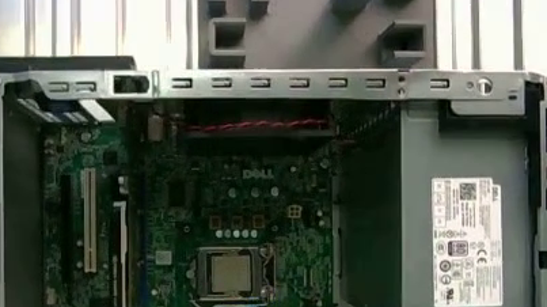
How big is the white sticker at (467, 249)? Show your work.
Actual span ≈ 7.6 cm
Edge pixels: (466, 178), (468, 305)
Span in pixels = √((468 − 466)² + (305 − 178)²) = 127 px
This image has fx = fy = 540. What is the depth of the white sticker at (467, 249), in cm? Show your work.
Depth = focal length × actual span ÷ span in pixels = 540 × 7.6 ÷ 127 = 32.3 cm
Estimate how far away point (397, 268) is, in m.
0.327
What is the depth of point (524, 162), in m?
0.320
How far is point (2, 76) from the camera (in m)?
0.301
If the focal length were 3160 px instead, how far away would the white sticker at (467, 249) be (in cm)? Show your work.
Depth = focal length × actual span ÷ span in pixels = 3160 × 7.6 ÷ 127 = 189.1 cm
